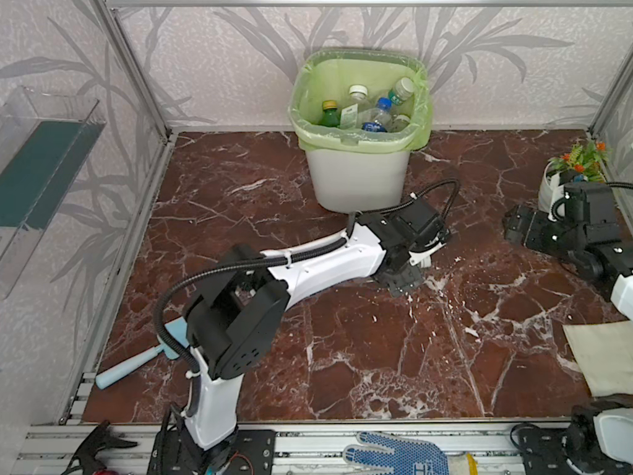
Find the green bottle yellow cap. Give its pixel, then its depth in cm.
(331, 117), 103.2 cm
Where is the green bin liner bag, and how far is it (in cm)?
(320, 75), 96.8 cm
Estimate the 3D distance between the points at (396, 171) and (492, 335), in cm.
37.2
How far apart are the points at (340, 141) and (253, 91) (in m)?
0.473
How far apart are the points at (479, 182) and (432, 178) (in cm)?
11.5
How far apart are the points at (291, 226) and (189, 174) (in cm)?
31.1
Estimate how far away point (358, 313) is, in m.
0.910
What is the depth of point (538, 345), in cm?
87.1
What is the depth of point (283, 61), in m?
1.121
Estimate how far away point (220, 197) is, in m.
1.103
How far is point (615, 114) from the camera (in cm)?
120.8
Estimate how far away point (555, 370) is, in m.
0.846
